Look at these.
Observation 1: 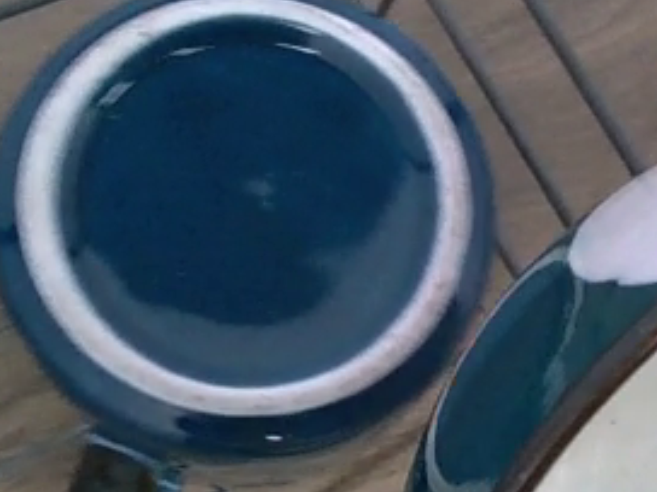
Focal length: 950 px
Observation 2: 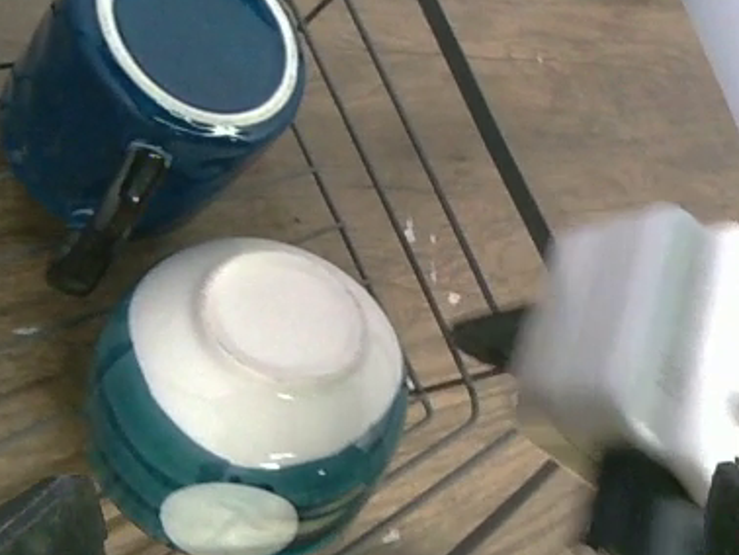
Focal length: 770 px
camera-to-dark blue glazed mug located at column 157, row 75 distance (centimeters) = 23
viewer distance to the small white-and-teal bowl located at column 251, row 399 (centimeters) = 23
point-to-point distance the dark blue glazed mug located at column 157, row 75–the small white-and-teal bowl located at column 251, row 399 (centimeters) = 10
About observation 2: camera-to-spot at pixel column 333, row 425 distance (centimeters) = 24
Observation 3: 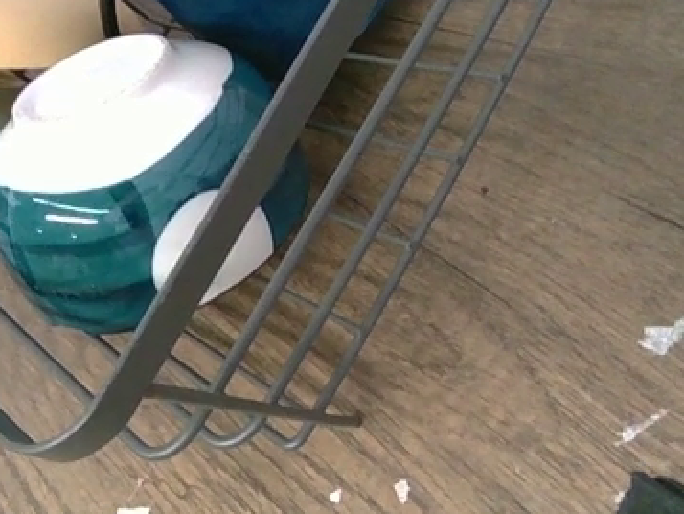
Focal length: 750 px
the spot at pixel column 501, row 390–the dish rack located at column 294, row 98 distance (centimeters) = 12
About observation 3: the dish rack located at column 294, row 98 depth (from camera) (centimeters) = 15
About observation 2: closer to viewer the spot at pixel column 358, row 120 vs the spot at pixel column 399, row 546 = spot at pixel column 399, row 546
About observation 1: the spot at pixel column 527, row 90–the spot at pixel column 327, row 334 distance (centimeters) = 16
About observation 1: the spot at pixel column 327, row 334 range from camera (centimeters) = 15
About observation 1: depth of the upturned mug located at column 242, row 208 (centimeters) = 15
